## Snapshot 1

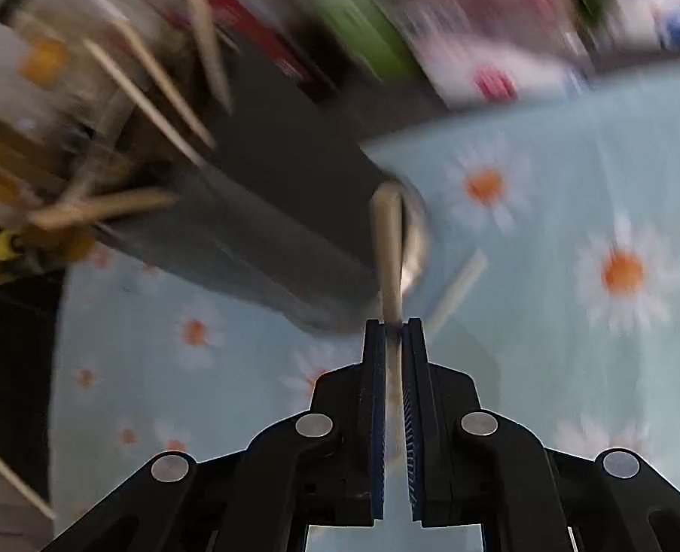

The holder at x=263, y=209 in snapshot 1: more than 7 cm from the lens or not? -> Yes.
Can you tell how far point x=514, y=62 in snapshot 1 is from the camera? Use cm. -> About 23.7 cm.
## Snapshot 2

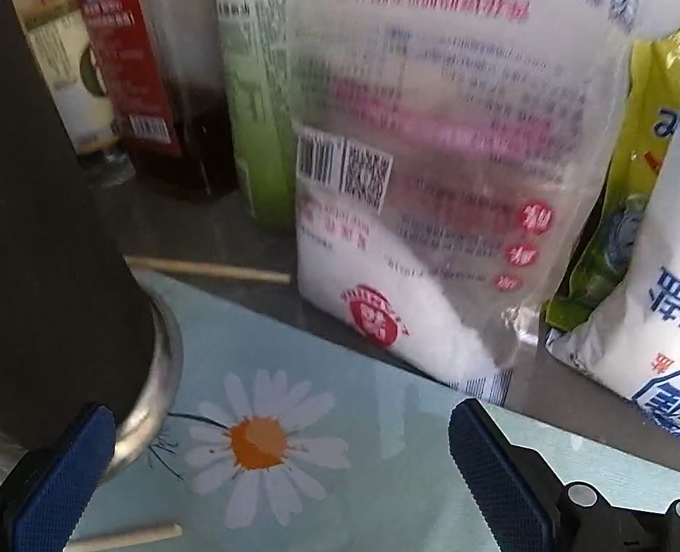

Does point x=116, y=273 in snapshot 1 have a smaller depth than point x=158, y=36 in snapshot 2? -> No.
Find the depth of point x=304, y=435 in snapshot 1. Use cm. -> About 7.8 cm.
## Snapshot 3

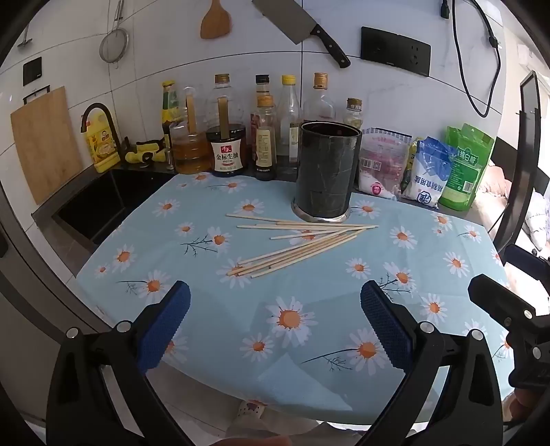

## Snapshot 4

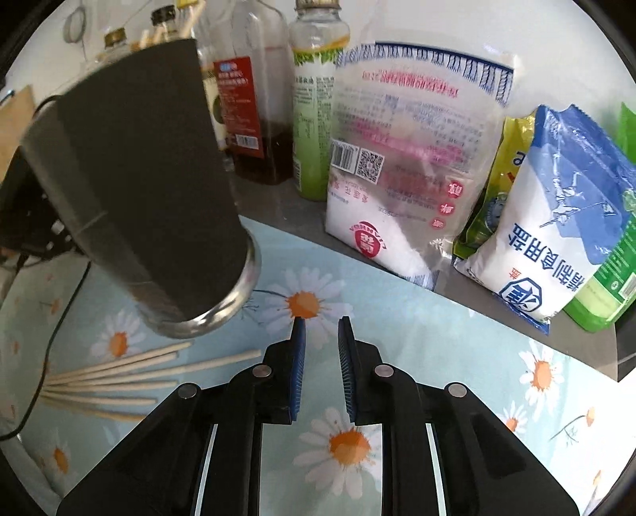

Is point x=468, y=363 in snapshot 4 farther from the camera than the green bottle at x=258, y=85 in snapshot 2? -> No.
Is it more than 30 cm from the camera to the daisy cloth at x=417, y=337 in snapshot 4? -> No.
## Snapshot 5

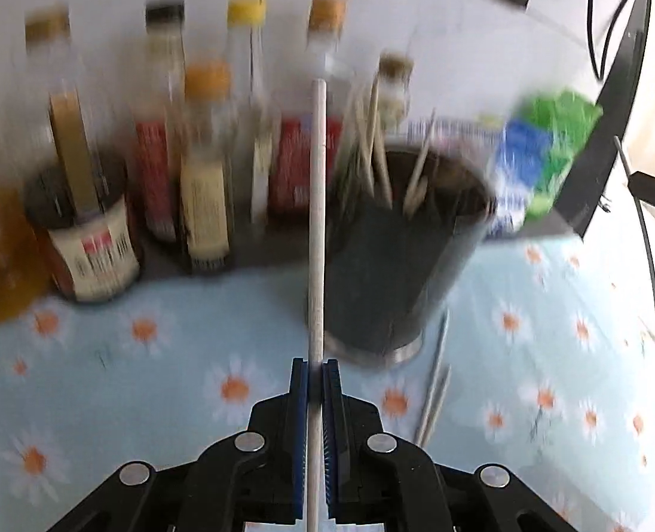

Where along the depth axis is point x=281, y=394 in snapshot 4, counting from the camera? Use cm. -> About 8.0 cm.
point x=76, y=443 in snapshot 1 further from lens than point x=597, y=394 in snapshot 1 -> Yes.
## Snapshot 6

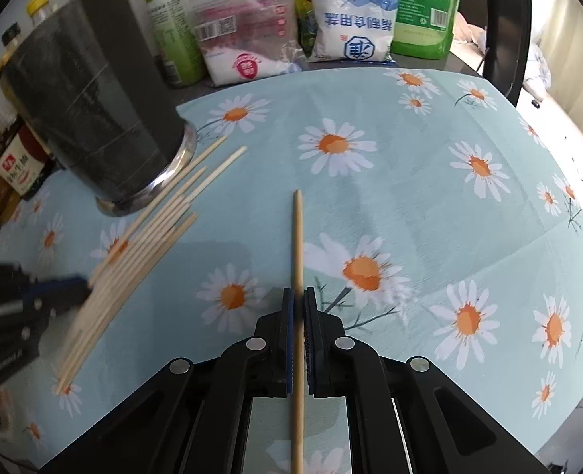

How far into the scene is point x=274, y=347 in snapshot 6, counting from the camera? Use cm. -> About 8.0 cm.
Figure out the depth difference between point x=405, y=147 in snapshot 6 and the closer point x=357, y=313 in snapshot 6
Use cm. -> About 4.7 cm.
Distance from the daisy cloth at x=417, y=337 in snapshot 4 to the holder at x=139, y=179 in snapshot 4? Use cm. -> About 17.8 cm.
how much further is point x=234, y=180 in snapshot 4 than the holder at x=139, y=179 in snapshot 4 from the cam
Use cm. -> About 19.0 cm.
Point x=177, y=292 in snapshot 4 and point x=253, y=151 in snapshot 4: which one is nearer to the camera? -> Point x=177, y=292 in snapshot 4.
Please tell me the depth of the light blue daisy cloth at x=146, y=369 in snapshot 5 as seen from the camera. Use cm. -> About 27.0 cm.
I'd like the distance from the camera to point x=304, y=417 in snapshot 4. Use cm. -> About 12.2 cm.
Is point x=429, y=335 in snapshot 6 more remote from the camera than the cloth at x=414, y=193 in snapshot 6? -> No.
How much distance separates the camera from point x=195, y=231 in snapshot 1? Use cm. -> About 16.1 cm.
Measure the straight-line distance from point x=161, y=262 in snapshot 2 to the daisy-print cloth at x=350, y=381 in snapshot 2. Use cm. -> About 12.0 cm.
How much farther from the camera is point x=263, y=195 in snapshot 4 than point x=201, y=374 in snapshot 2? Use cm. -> 7.4 cm.
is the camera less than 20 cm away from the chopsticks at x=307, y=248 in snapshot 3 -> No.
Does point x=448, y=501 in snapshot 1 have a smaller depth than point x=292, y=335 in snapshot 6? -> Yes.
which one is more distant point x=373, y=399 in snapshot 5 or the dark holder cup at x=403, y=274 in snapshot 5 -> Point x=373, y=399 in snapshot 5.
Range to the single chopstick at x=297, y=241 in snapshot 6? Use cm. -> About 14.5 cm.
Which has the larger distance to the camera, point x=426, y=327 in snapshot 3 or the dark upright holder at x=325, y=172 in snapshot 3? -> The dark upright holder at x=325, y=172 in snapshot 3.
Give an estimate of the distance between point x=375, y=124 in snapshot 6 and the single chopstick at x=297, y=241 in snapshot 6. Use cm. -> About 12.7 cm.
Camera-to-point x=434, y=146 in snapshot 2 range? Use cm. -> About 12.1 cm.
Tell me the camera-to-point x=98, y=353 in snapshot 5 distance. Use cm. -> About 26.9 cm.
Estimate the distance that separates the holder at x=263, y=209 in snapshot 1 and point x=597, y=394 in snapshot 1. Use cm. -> About 18.1 cm.
